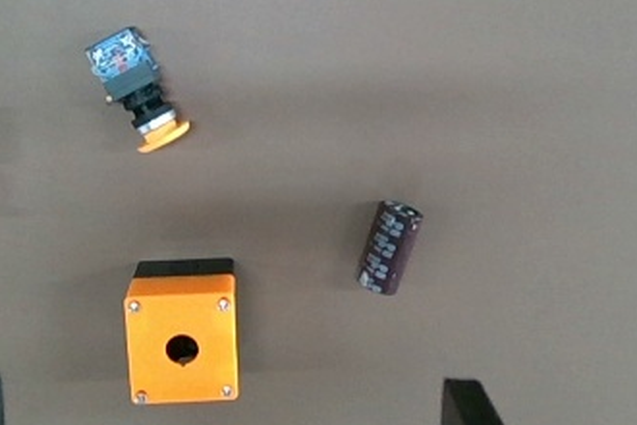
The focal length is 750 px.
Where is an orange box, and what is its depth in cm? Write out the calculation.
Location: (182, 300)
Opposite edges: (178, 262), (184, 401)
Size in the image = sqrt((184 - 178)^2 + (401 - 262)^2) = 139 px
Real size: about 9.4 cm
Distance = focal length * real size / size in the image = 750 * 9.4 / 139 = 50.7 cm
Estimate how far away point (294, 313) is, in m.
0.562
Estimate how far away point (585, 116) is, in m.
0.540
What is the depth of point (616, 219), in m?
0.559
